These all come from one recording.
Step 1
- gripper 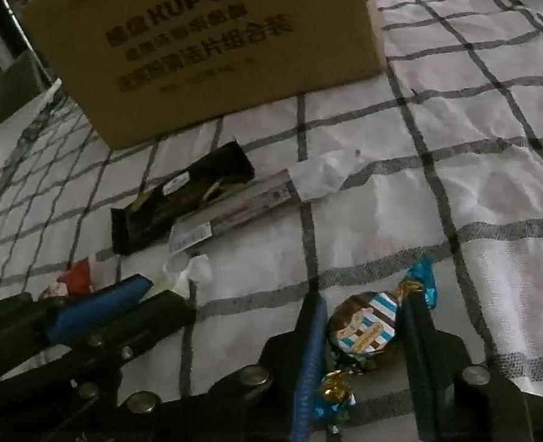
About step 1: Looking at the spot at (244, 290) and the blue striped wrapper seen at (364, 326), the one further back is the spot at (244, 290).
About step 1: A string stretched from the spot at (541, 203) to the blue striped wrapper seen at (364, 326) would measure 0.087 metres.
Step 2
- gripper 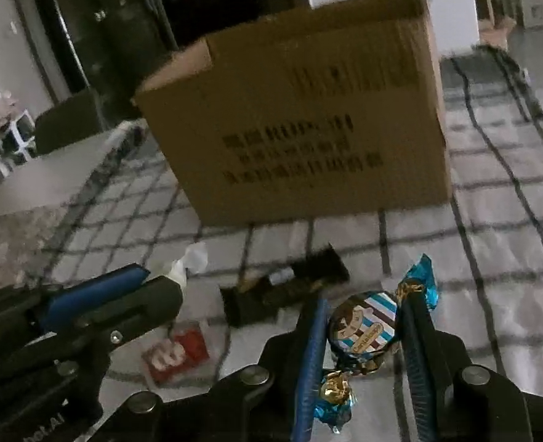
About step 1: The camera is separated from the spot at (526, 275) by 0.108 metres.
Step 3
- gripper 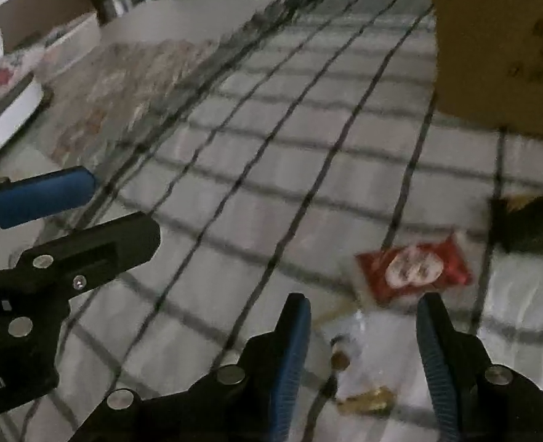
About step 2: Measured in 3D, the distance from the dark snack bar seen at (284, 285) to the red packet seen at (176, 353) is 0.091 metres.
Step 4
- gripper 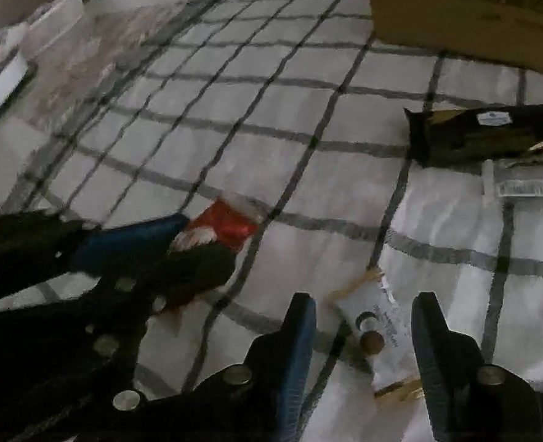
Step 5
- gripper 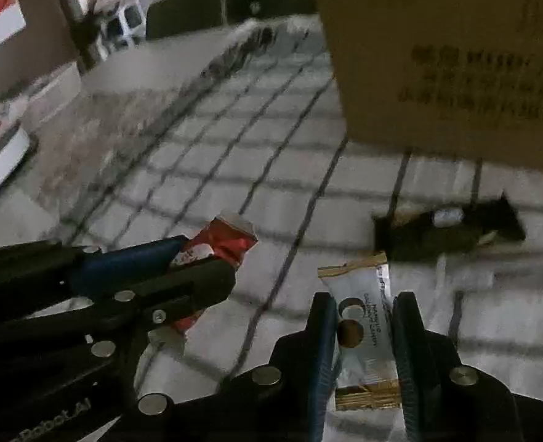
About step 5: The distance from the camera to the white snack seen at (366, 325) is 0.116 metres.
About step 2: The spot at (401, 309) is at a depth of 0.105 metres.
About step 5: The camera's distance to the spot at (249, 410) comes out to 0.074 metres.
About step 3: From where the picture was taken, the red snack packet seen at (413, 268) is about 0.171 metres away.
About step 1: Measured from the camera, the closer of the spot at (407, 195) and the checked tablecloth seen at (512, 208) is the checked tablecloth seen at (512, 208).
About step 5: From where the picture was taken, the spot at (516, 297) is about 0.172 metres away.
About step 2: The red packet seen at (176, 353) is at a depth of 0.244 metres.
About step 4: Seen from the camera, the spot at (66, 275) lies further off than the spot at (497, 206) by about 0.074 metres.
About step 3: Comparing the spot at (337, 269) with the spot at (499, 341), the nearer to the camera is the spot at (499, 341).
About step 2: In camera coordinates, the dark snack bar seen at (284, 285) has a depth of 0.268 metres.
